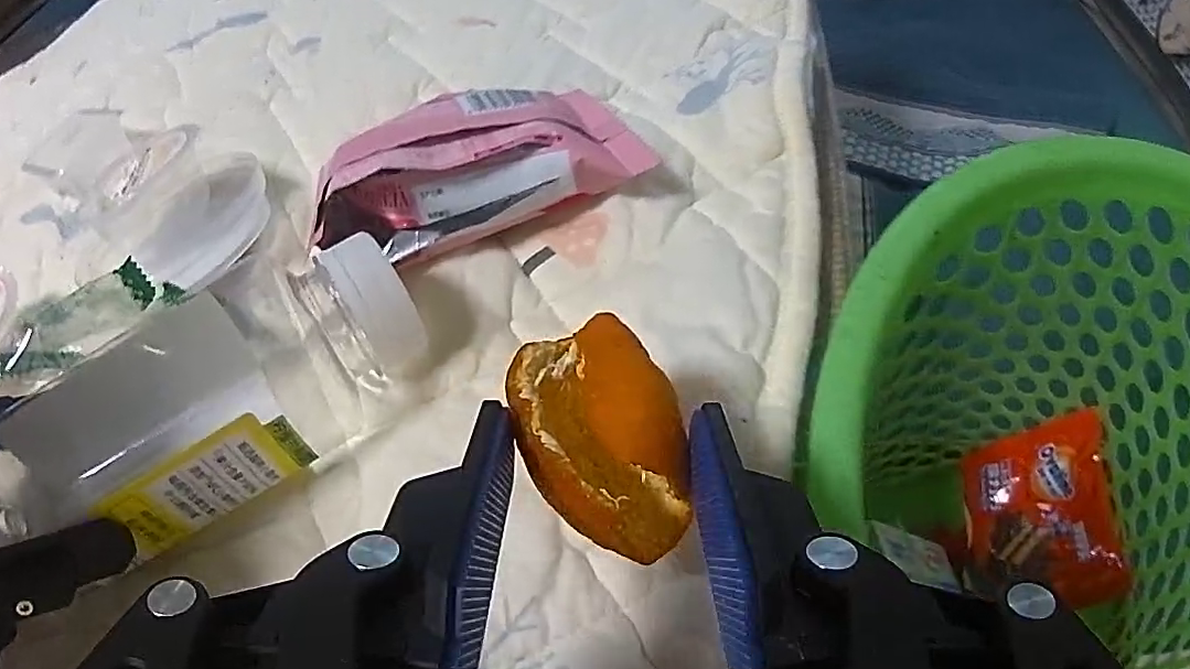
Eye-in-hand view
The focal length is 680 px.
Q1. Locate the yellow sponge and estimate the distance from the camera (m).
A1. I'd need a view that shows the yellow sponge, and this one doesn't.

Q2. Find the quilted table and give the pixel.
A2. (419, 58)

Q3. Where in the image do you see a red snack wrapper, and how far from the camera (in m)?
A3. (1048, 510), 0.275 m

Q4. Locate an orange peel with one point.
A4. (603, 455)

